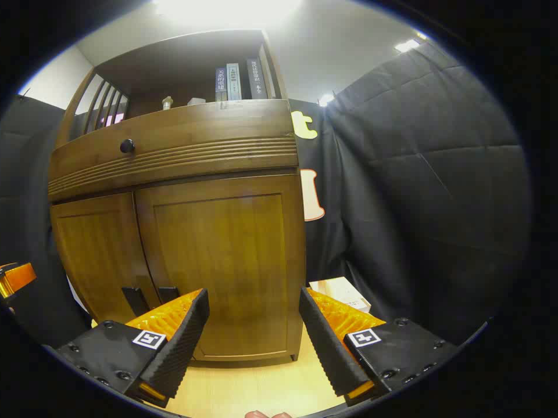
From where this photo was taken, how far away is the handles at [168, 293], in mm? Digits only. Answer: 264
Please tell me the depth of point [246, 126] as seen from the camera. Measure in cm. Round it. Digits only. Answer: 28
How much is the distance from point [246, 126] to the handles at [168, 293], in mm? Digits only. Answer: 367
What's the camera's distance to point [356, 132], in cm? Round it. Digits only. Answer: 81
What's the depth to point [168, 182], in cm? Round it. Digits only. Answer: 26
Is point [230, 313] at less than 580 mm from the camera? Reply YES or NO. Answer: YES
